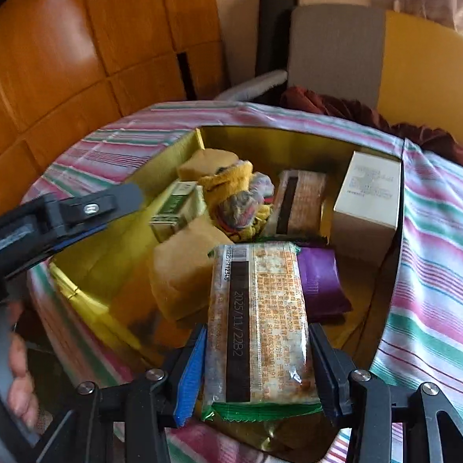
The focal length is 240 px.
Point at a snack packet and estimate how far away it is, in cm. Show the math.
Position in the image: (262, 324)
Edges: (207, 329), (307, 321)
Span in pixels = sqrt((307 - 207)^2 + (329 - 321)^2) = 100 px
Real span ≈ 4.7 cm
Distance from the camera = focal length * real span / span in pixels = 240 * 4.7 / 100 = 11.3 cm
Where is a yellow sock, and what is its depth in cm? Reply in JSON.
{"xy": [229, 186], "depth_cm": 19.0}
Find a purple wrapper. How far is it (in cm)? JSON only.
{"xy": [323, 284], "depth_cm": 15.6}
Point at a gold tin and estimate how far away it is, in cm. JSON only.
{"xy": [396, 241], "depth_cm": 15.6}
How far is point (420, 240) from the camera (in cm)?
21.2
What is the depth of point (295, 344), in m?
0.10
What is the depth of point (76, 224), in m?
0.09
